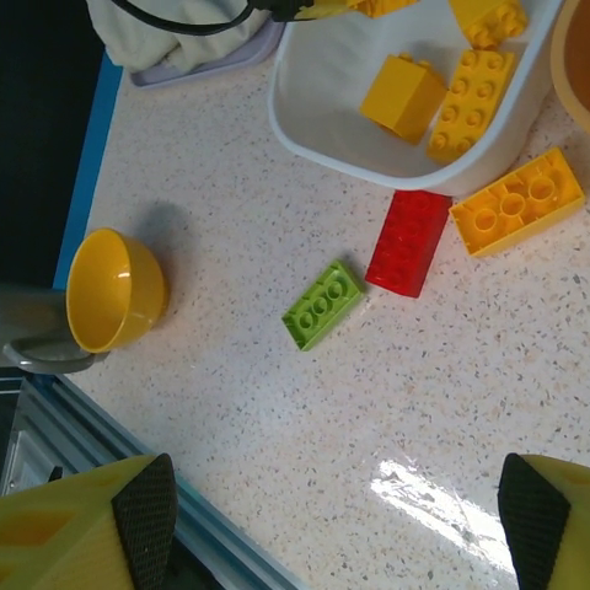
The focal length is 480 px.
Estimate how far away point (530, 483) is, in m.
0.08
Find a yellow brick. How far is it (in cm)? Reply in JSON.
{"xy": [403, 98], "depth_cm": 28.5}
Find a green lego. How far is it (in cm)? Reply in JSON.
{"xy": [326, 301], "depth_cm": 33.3}
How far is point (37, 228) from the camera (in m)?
0.59
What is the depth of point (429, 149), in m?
0.29
